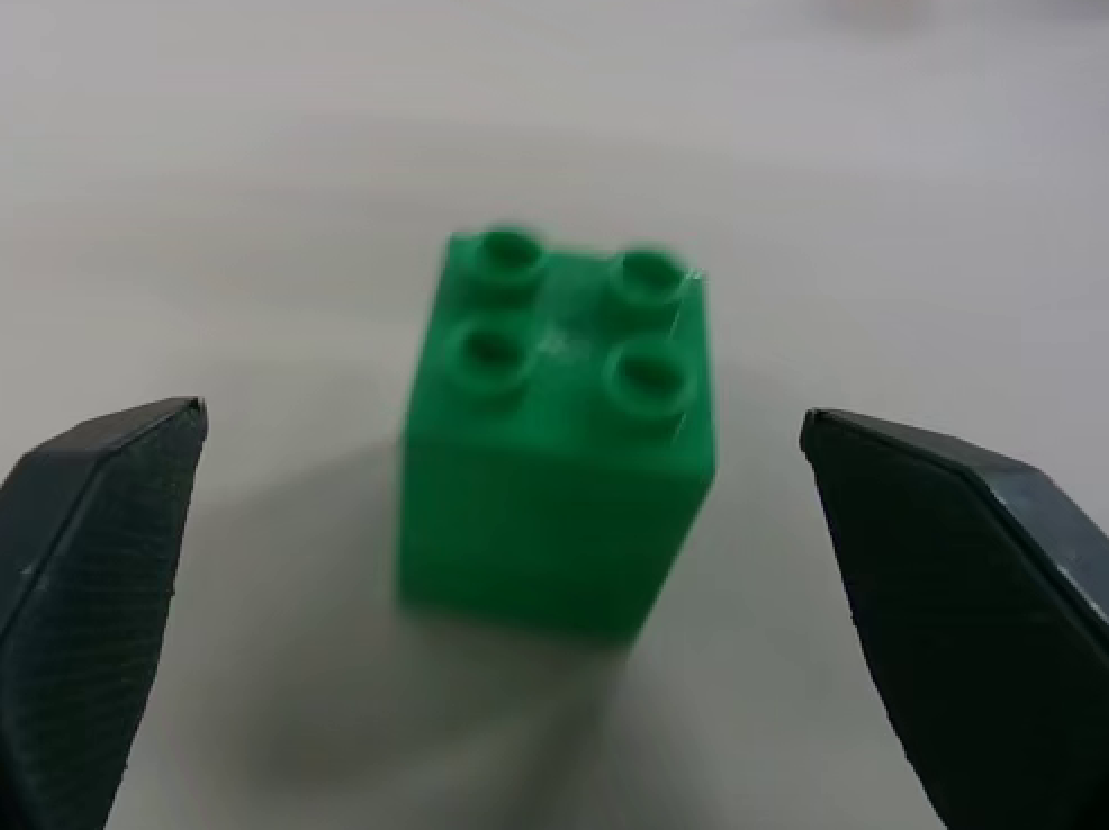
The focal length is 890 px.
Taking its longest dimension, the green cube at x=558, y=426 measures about 4.5 cm.
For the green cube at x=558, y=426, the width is 3.0 cm.
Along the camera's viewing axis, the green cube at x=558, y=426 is 8.8 cm out.
